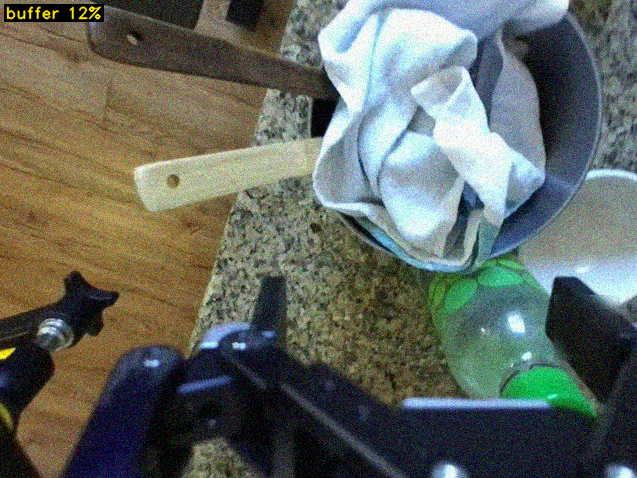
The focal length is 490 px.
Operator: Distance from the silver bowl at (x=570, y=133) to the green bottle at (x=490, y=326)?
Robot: around 0.155 meters
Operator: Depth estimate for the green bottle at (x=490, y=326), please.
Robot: around 0.299 meters
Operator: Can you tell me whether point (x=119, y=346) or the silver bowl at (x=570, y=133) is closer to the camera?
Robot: the silver bowl at (x=570, y=133)
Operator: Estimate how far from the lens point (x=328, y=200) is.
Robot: around 0.332 meters
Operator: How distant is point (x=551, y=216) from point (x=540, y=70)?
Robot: around 0.110 meters
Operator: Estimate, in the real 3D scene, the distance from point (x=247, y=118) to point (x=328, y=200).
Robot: around 1.061 meters
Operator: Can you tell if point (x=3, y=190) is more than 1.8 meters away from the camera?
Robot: no
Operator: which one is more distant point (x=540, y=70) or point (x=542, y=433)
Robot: point (x=540, y=70)
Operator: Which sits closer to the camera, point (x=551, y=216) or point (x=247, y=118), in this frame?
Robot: point (x=551, y=216)
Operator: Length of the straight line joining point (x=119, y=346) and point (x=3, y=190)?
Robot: around 0.587 meters
